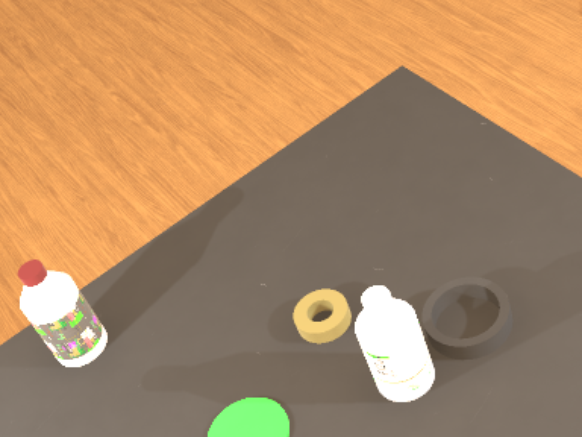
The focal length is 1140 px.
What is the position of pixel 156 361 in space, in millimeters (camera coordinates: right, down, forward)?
(-159, 170, 1355)

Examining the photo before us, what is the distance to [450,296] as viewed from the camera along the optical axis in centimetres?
127.6

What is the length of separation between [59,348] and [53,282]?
8.9 centimetres

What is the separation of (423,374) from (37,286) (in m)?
0.454

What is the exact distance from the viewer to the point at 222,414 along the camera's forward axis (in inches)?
49.85

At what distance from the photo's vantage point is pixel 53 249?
268.0 cm

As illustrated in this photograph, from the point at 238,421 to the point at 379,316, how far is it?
225 mm

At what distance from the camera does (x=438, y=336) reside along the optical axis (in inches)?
48.32

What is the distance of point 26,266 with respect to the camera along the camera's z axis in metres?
1.319

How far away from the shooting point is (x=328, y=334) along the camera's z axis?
1.290 m

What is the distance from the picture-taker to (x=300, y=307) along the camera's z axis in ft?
4.336

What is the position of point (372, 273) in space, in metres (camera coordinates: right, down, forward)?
(0.096, 0.066, 1.351)

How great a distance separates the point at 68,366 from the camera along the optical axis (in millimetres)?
1389

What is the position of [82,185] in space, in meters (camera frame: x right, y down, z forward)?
(-0.510, -0.080, 2.814)

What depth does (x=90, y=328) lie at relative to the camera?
53.81 inches
